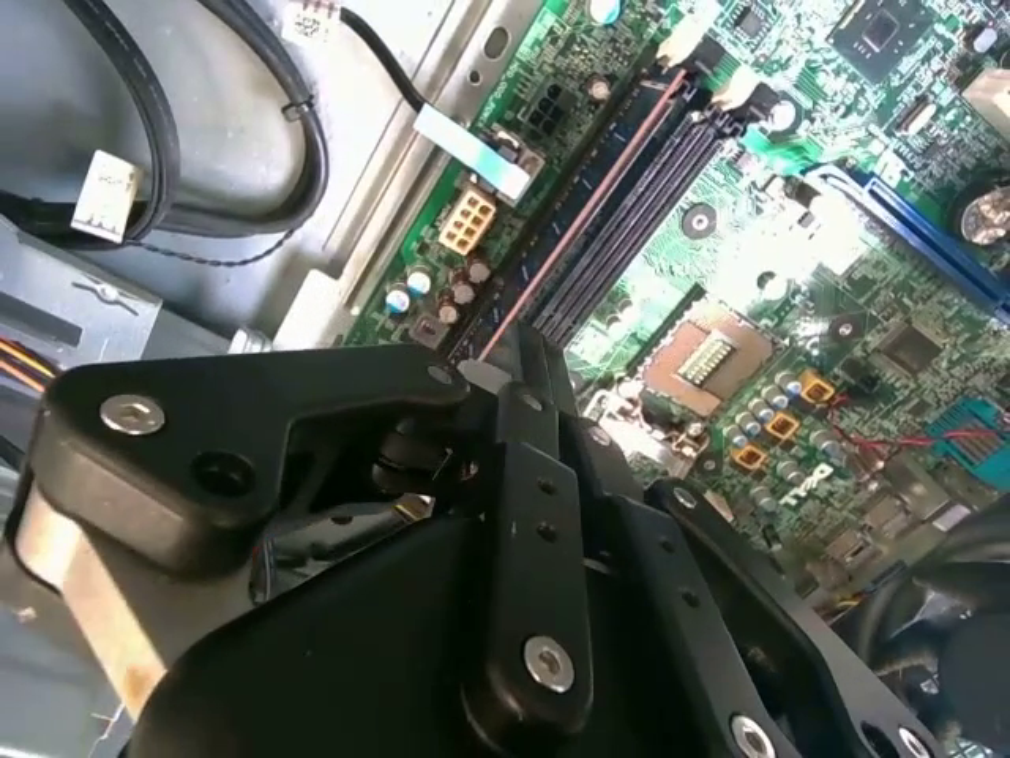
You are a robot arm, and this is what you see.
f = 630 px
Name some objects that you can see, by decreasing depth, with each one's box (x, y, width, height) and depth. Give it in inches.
- green computer motherboard: [346, 0, 664, 597], 9.1 in
- black cable: [161, 0, 169, 238], 8.0 in
- black cable: [0, 0, 181, 251], 7.1 in
- black cable: [339, 8, 89, 104], 6.8 in

